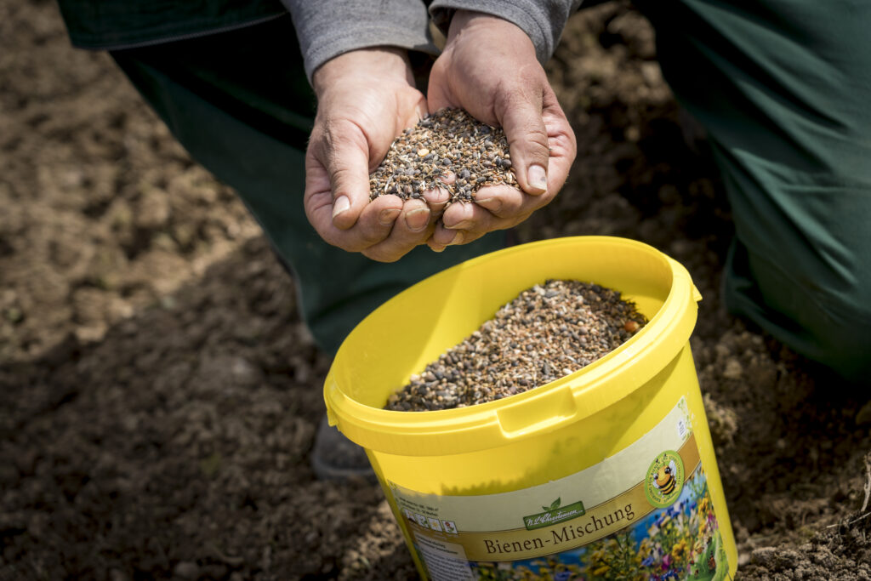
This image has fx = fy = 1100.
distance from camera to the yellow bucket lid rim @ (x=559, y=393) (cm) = 68
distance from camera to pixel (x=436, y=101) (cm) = 87
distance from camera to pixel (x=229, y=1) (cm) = 92
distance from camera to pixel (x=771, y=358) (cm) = 95
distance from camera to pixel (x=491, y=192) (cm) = 75
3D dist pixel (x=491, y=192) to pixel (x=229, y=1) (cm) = 32
